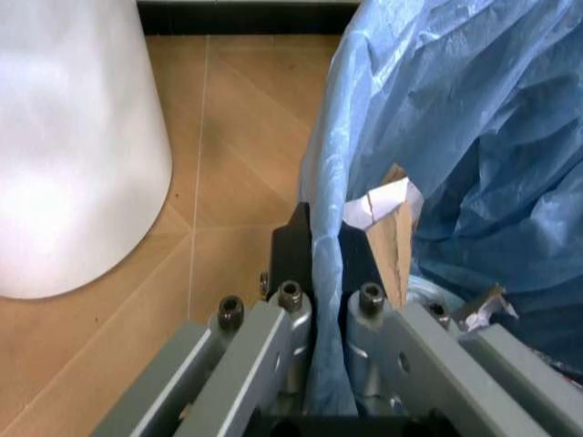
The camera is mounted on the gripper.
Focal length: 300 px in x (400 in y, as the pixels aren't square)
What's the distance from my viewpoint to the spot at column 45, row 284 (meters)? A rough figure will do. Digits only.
0.41
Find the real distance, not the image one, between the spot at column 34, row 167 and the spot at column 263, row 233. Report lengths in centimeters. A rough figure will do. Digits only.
31
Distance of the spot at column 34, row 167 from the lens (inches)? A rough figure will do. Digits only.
12
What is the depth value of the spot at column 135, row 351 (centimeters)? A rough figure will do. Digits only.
41
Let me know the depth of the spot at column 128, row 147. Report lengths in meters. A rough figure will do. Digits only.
0.40
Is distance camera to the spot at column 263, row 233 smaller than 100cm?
yes
